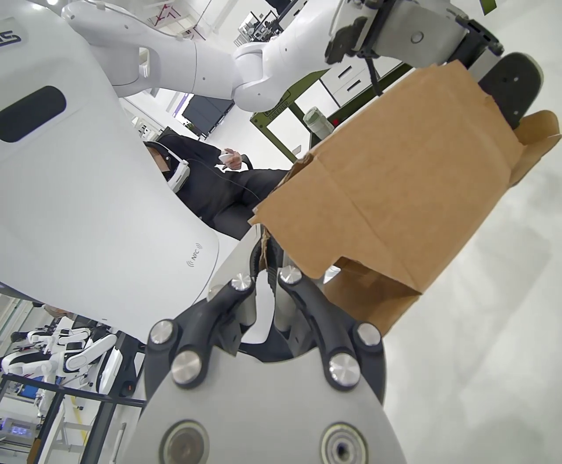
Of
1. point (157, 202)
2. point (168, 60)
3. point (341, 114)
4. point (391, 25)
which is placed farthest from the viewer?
point (341, 114)

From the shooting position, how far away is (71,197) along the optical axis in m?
0.198

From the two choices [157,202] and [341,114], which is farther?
[341,114]

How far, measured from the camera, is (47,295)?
211 mm

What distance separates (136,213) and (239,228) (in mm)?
689

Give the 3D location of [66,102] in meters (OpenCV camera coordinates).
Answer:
(-0.192, -0.117, 0.186)

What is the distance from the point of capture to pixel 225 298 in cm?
8.0

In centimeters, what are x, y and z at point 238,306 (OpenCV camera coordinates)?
(-1.2, 3.1, 8.1)

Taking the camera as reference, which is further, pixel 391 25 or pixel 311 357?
pixel 391 25

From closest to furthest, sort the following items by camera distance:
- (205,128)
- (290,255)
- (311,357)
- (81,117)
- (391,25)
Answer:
1. (311,357)
2. (290,255)
3. (391,25)
4. (81,117)
5. (205,128)

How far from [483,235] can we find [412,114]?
25.9 centimetres

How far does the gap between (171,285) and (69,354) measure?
301.3 cm

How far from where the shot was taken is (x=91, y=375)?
218.0cm

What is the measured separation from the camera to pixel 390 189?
0.297 ft

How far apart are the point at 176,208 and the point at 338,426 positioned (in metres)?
0.319

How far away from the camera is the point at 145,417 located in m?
0.047

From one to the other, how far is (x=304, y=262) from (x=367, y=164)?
51mm

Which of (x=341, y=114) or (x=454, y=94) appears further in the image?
(x=341, y=114)

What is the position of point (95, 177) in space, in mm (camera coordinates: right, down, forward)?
(-183, -50, 216)

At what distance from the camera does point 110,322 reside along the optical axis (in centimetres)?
27.4

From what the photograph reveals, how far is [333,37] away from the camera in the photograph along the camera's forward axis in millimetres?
116

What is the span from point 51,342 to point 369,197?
370.1 cm

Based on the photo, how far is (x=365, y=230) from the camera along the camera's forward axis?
8.8 centimetres
